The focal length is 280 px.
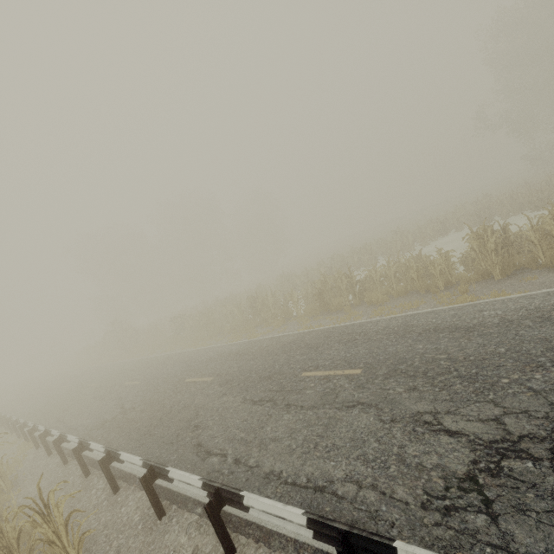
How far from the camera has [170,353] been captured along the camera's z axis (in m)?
18.2

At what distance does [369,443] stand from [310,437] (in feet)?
3.82

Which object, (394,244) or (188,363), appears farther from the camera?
(394,244)

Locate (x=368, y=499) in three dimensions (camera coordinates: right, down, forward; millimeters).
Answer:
(1230, 2990, 3730)

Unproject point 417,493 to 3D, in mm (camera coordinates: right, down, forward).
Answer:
(1793, 2764, 3531)

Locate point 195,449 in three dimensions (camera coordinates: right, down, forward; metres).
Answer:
(-1.90, 4.01, 6.43)

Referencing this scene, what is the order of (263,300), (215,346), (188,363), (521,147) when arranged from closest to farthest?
1. (188,363)
2. (215,346)
3. (263,300)
4. (521,147)

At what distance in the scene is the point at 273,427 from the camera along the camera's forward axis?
601 centimetres

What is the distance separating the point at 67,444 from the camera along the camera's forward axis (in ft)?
32.9

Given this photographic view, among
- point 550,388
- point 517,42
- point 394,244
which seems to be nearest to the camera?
point 550,388

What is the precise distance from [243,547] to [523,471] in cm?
378

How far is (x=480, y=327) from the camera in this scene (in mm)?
6543

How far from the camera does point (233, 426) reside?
6.68 m

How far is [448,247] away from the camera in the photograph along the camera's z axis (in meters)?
20.4

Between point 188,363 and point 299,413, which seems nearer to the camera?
point 299,413

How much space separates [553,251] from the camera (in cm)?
834

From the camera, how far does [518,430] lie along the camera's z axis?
12.3 feet

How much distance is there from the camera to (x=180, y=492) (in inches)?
210

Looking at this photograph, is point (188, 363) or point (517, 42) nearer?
point (188, 363)
